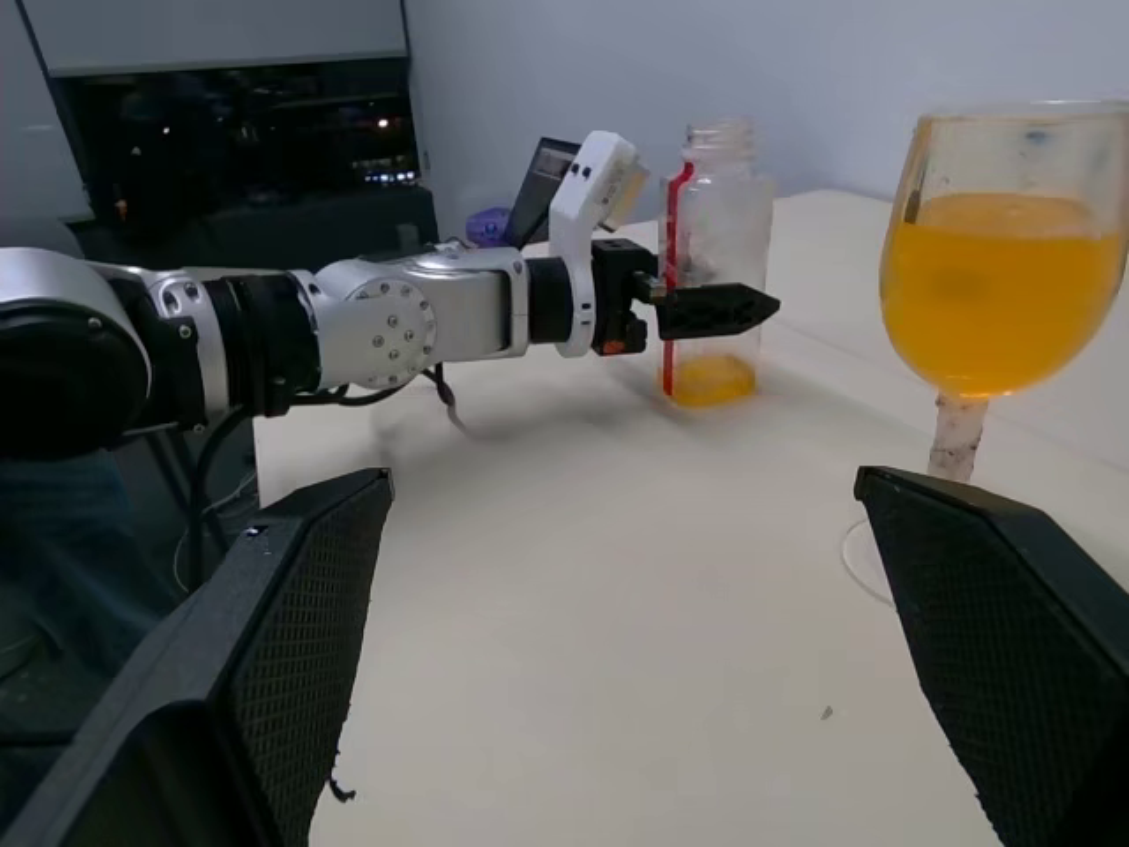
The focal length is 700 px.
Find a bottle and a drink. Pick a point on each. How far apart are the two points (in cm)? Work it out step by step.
Bottle: at (715, 224), depth ≈ 36.7 cm
Drink: at (1001, 283), depth ≈ 20.3 cm
Gap across the image ≈ 7.8 cm
Depth gap = 36.7 - 20.3 = 16.4 cm
Total distance = sqrt(gap across the image^2 + depth gap^2) = sqrt(7.8^2 + 16.4^2) = 18.2 cm
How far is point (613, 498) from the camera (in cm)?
33.4
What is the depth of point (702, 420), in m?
0.391
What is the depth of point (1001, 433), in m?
0.354
